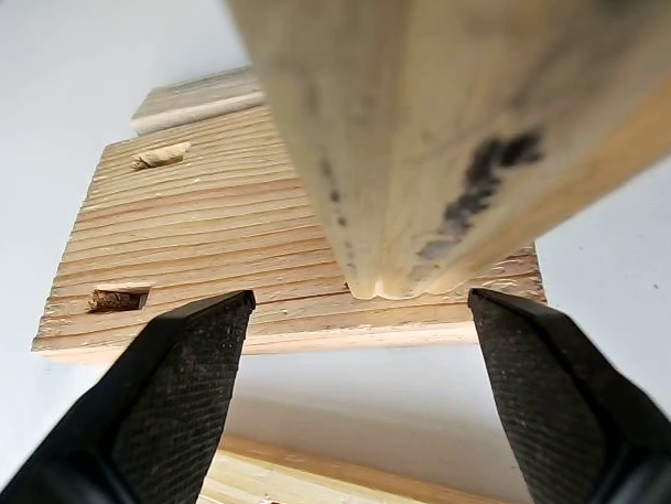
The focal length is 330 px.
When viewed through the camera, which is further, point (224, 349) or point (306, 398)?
point (306, 398)

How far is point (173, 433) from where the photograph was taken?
0.060 meters

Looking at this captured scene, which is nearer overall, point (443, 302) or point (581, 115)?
point (581, 115)

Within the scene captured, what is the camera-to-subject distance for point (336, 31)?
36 mm

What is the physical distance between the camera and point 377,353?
0.143 meters

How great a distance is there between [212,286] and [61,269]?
0.327 feet

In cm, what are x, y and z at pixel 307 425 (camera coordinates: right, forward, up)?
(-1.2, 13.9, -7.4)

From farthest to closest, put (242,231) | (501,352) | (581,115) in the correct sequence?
1. (242,231)
2. (501,352)
3. (581,115)

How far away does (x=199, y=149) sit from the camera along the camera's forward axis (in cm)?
20.2

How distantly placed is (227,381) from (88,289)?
0.134 meters

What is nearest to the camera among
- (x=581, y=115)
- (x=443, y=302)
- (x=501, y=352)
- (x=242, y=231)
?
(x=581, y=115)

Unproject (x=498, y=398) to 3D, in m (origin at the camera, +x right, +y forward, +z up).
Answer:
(0.040, 0.078, -0.036)

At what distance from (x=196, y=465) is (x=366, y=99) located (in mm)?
74

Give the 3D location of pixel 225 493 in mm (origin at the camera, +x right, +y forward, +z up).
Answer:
(-45, 133, -99)

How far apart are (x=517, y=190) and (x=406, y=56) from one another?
30mm

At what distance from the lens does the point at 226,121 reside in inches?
8.16

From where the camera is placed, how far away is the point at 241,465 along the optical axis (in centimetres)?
13.4

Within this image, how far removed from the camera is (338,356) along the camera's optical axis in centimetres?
14.6

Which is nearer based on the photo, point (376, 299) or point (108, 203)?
point (376, 299)

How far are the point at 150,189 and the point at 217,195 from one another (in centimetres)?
4.9

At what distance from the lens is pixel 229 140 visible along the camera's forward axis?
198 millimetres

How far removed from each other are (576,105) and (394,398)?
121 millimetres

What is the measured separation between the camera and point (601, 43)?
0.111 feet
